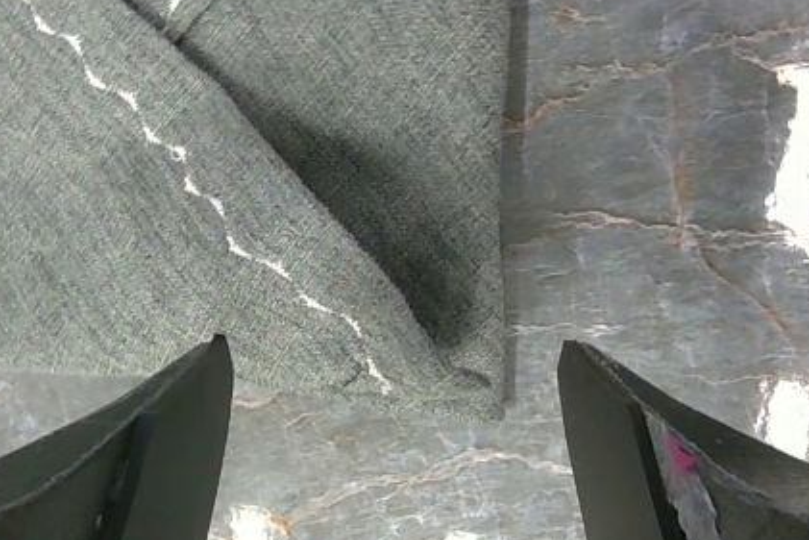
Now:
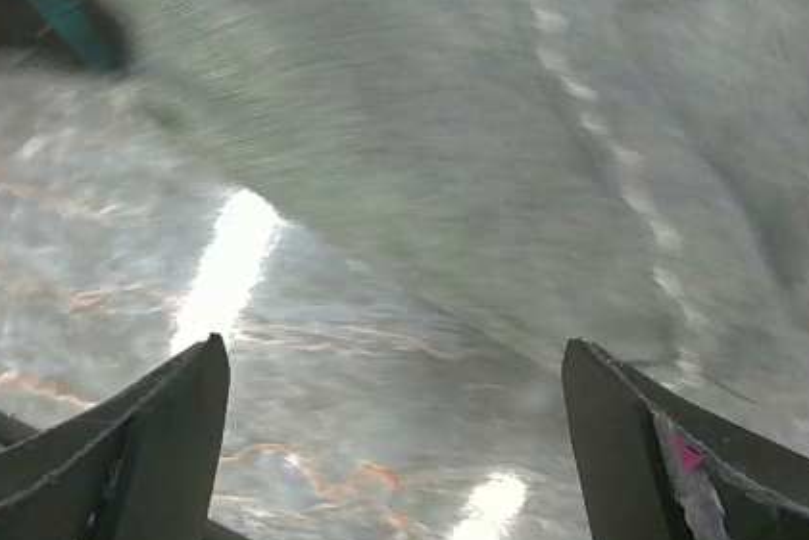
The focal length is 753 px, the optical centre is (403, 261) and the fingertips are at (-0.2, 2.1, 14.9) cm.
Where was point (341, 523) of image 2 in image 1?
out of view
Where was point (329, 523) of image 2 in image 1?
out of view
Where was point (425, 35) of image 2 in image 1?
[61, 173]
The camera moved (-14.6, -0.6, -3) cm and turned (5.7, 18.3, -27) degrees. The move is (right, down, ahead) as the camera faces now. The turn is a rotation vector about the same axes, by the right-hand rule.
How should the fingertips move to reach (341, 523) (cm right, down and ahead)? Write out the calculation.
Same point in image 1: out of view, so can't triangulate
Depth by eye ≈ 23.8 cm
Right of the camera = (x − centre x) × depth ÷ focal length = (341 − 403) × 23.8 ÷ 753 = -2.0 cm
Down from the camera = (y − centre y) × depth ÷ focal length = (523 − 261) × 23.8 ÷ 753 = 8.3 cm
Offset = (right, down, depth) − fingertips = (-2.0, 8.3, 23.8) − (-0.2, 2.1, 14.9) = (-1.8, 6.2, 8.9) cm
Is that point where the fingertips would close? no
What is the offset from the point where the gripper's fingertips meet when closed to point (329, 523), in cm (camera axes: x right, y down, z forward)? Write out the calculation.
Same point in image 1: out of view, so can't triangulate
Depth by eye ≈ 23.9 cm
Right of the camera = (x − centre x) × depth ÷ focal length = (329 − 403) × 23.9 ÷ 753 = -2.3 cm
Down from the camera = (y − centre y) × depth ÷ focal length = (523 − 261) × 23.9 ÷ 753 = 8.3 cm
Offset = (right, down, depth) − fingertips = (-2.3, 8.3, 23.9) − (-0.2, 2.1, 14.9) = (-2.1, 6.2, 9.0) cm
Is that point where the fingertips would close? no
